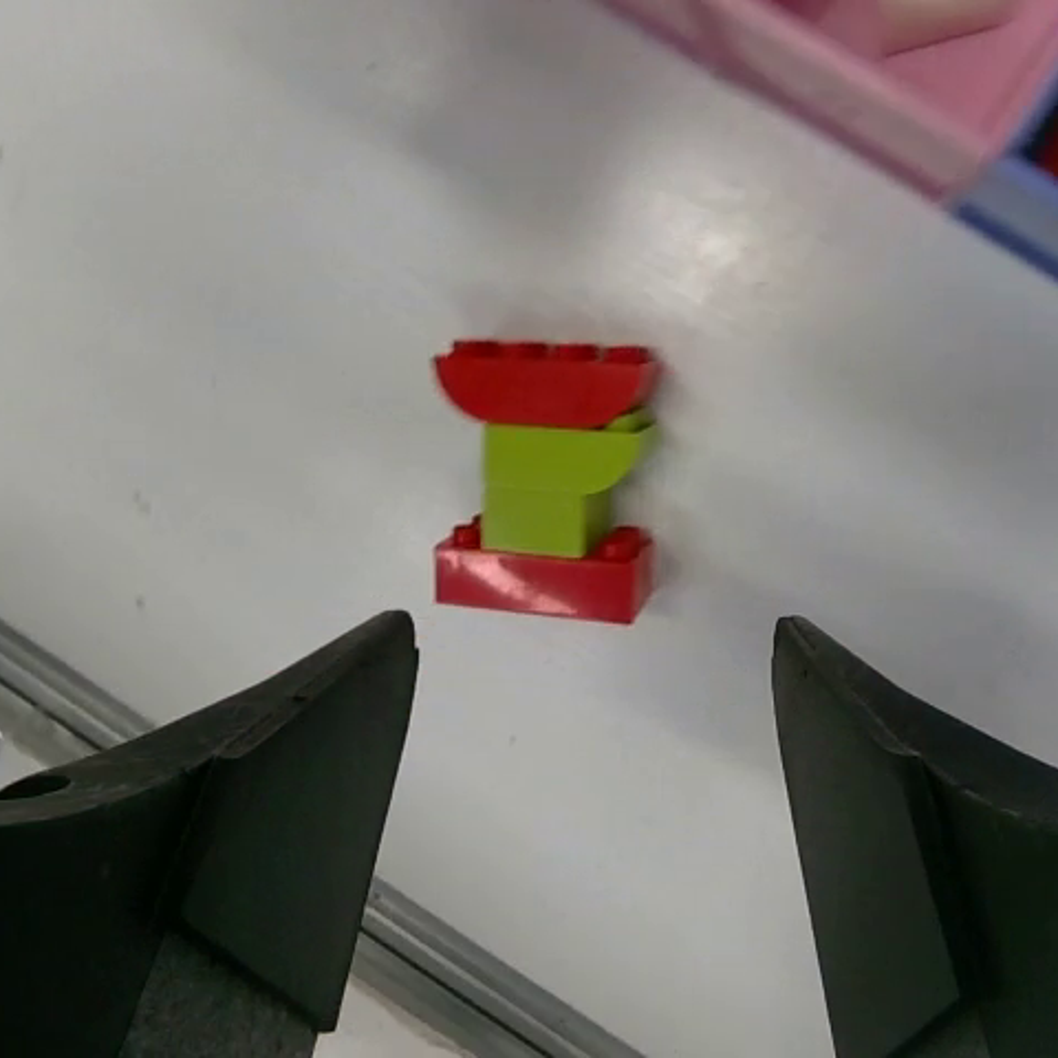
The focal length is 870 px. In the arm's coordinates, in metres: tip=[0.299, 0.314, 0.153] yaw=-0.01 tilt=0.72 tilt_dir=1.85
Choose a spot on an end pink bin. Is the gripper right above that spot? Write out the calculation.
End pink bin: pixel (929, 111)
Where the gripper would land: (708, 508)
Gap right in the image ≈ 0.054 m
Gap up in the image ≈ 0.096 m
Image right, in the arm's axes = (cos(yaw), sin(yaw)) = (cos(-0.01), sin(-0.01)) = (1.000, -0.010)
Image up, in the arm's axes = (-sin(yaw), cos(yaw)) = (0.010, 1.000)
Move = gap right · image right + gap up · image up = 0.054 · (1.000, -0.010) + 0.096 · (0.010, 1.000) = (0.055, 0.095) m
Goal = tip + move = (0.299, 0.314) + (0.055, 0.095) = (0.354, 0.409) m
Length of the move = √(0.055² + 0.095²) = 0.110 m
Lined up (within 0.02 m)? 0.110 ≥ 0.02, so no
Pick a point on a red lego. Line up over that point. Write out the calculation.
Red lego: pixel (607, 585)
Where the gripper would land: (708, 508)
Gap right in the image ≈ -0.025 m
Gap up in the image ≈ -0.019 m
Image right, in the arm's axes = (cos(yaw), sin(yaw)) = (cos(-0.01), sin(-0.01)) = (1.000, -0.010)
Image up, in the arm's axes = (-sin(yaw), cos(yaw)) = (0.010, 1.000)
Move = gap right · image right + gap up · image up = -0.025 · (1.000, -0.010) + (-0.019) · (0.010, 1.000) = (-0.025, -0.019) m
Goal = tip + move = (0.299, 0.314) + (-0.025, -0.019) = (0.274, 0.295) m
Length of the move = √((-0.025)² + (-0.019)²) = 0.031 m
Lined up already (within 0.02 m)? 0.031 ≥ 0.02, so no
